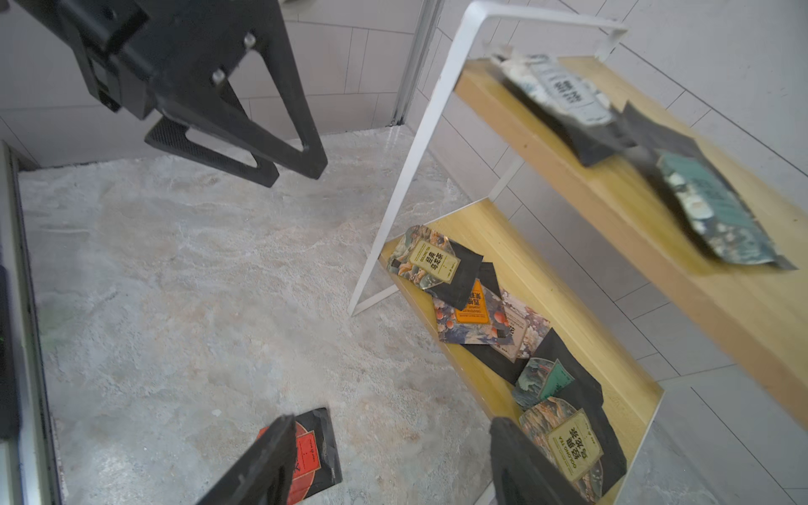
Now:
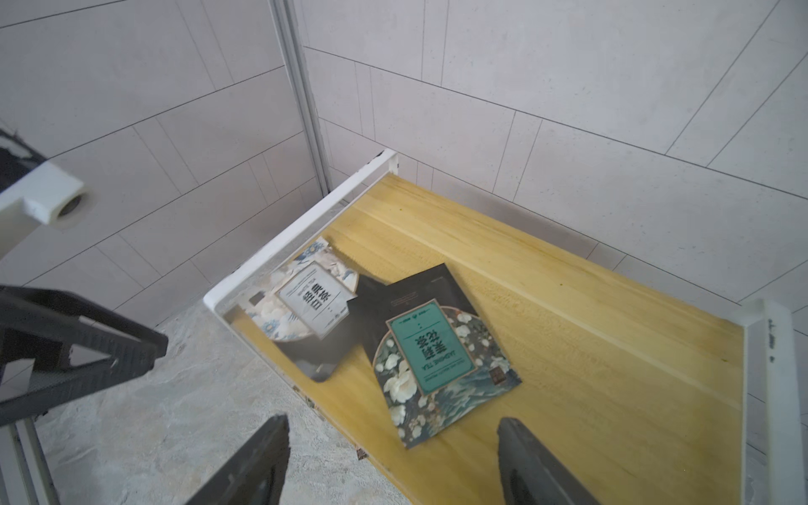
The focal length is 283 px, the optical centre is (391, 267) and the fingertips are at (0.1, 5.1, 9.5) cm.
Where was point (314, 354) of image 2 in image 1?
[580, 134]
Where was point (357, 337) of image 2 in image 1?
[620, 149]
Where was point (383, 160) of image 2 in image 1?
[606, 27]
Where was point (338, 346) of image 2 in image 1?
[603, 144]
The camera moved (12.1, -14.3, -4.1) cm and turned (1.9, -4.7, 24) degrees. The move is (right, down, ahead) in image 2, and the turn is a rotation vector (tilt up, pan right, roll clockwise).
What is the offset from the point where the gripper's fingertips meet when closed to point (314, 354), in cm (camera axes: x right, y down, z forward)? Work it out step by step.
Match in image 1: (580, 134)
Lens distortion: small
Corrected for the turn = (580, 134) rotated by (-1.9, 4.7, -24) degrees = (538, 67)
Parallax in y = 67 − 354 = -287 px
Pixels from centre = 67 − 267 = -200 px
Depth = (focal length × move down − pixels from centre × move ahead) ÷ parallax = (283 × (-14.3) − (-200) × (-4.1)) ÷ (-287) = (-4046.9 − 820) ÷ (-287) = -4866.9 ÷ (-287) = 17.0 cm
Right of the camera ≈ -4.6 cm
Down from the camera ≈ 4.8 cm
Offset = (right, down, depth) − fingertips = (-4.6, 4.8, 17.0) − (0.1, 5.1, 9.5) = (-4.7, -0.3, 7.5) cm
Is that point where the fingertips would close? no
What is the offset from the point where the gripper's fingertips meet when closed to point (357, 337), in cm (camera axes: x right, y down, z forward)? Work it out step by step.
Match in image 1: (620, 149)
Lens distortion: small
Corrected for the turn = (620, 149) rotated by (-1.9, 4.7, -24) degrees = (584, 62)
Parallax in y = 62 − 337 = -275 px
Pixels from centre = 62 − 267 = -205 px
Depth = (focal length × move down − pixels from centre × move ahead) ÷ parallax = (283 × (-14.3) − (-205) × (-4.1)) ÷ (-275) = (-4046.9 − 840.5) ÷ (-275) = -4887.4 ÷ (-275) = 17.8 cm
Right of the camera ≈ -2.1 cm
Down from the camera ≈ 4.1 cm
Offset = (right, down, depth) − fingertips = (-2.1, 4.1, 17.8) − (0.1, 5.1, 9.5) = (-2.2, -1.0, 8.3) cm
Is that point where the fingertips would close? no
